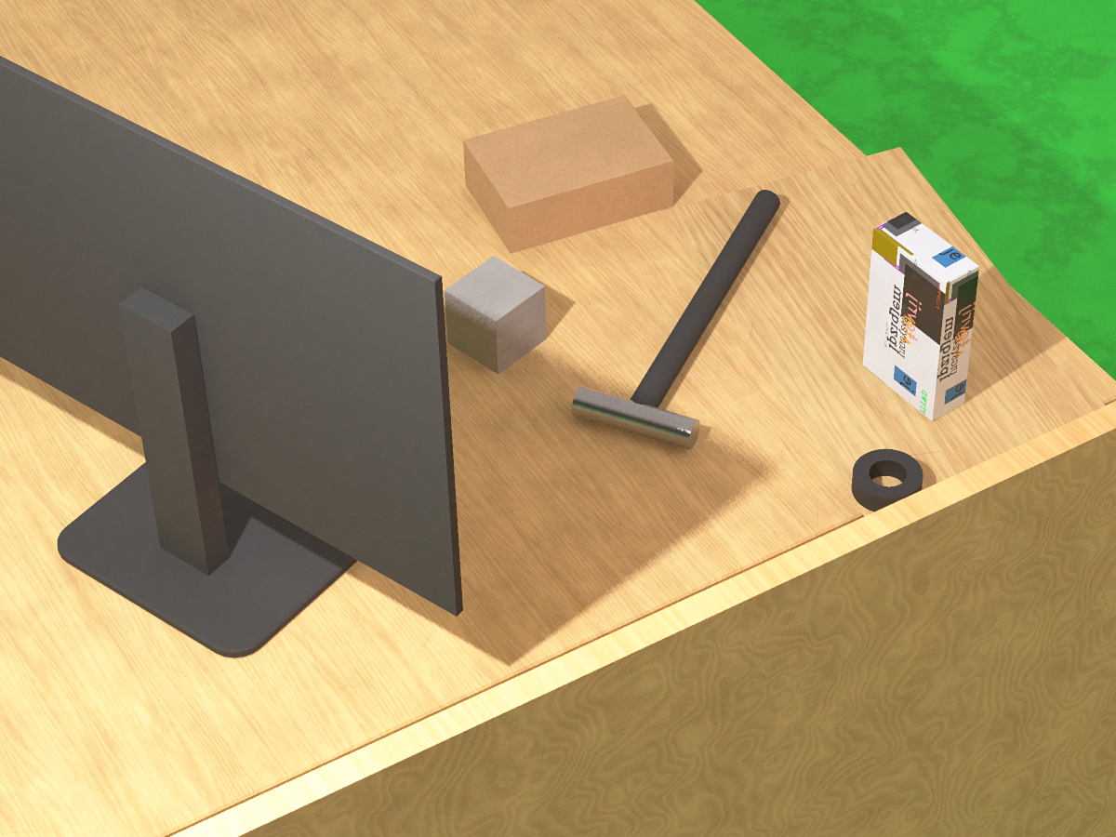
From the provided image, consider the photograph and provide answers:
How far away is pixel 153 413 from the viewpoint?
218.3cm

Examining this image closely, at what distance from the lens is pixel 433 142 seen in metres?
2.712

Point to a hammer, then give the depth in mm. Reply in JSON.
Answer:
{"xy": [680, 343], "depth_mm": 2455}

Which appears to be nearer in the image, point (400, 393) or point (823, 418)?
point (400, 393)

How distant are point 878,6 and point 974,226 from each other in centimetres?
50.3

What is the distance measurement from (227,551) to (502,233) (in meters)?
0.470

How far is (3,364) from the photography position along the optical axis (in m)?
2.490

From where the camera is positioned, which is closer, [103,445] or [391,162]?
[103,445]

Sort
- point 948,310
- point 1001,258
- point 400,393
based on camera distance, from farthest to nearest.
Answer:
point 1001,258
point 948,310
point 400,393

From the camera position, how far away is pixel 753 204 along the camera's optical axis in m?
2.595

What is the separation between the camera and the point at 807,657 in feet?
5.758

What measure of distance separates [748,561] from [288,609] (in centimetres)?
38.2

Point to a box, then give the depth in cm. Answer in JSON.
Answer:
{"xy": [920, 315], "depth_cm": 235.4}

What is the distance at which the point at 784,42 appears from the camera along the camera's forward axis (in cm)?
389.4

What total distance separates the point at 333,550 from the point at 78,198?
0.378 metres

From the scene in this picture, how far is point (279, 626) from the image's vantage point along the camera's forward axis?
224.3cm

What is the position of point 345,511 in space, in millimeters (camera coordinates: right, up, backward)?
(-164, -72, -2138)

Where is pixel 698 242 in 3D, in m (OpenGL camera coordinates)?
(0.132, 0.166, -2.594)

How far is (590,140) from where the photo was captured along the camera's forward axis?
2.618 meters
